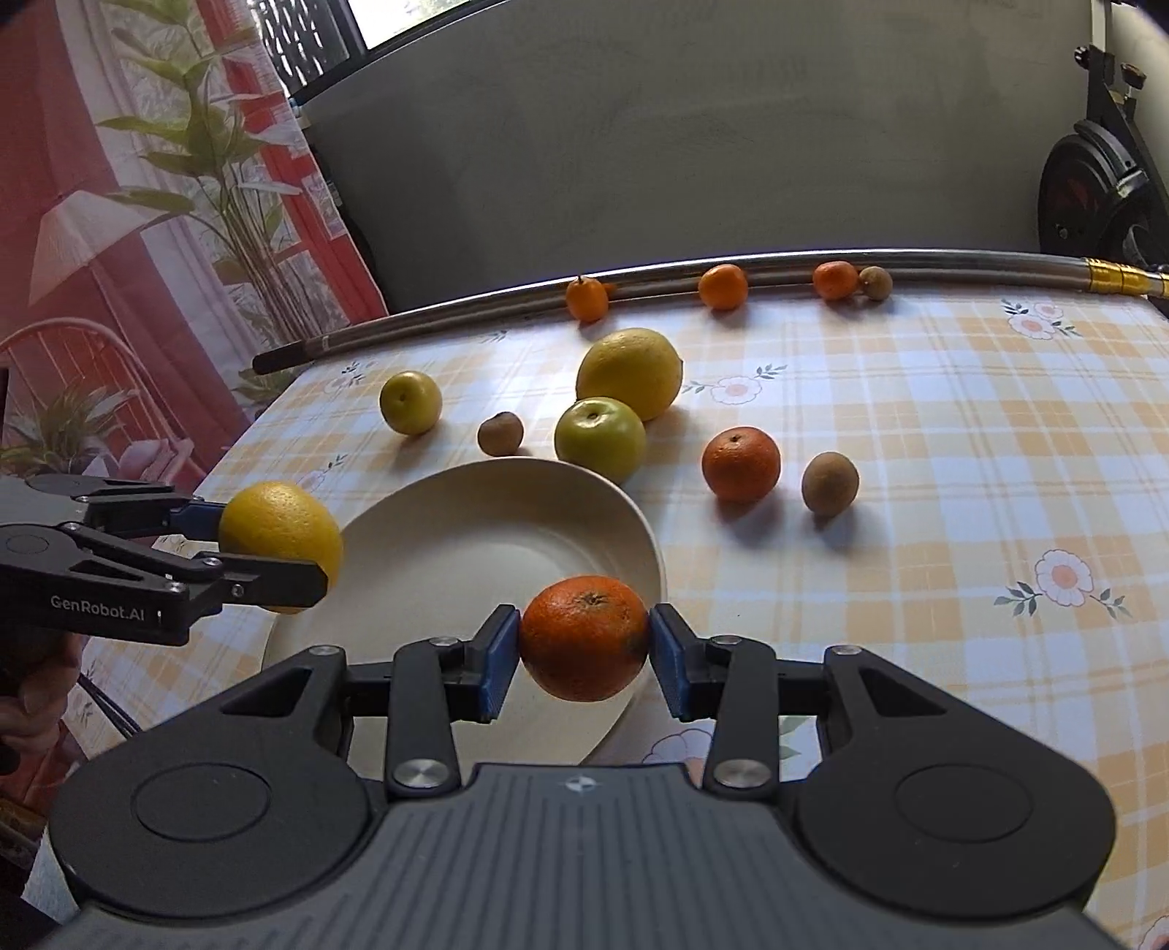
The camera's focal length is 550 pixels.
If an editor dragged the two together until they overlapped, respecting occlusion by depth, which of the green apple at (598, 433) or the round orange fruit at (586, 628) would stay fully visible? The round orange fruit
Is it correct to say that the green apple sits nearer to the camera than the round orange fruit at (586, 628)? No
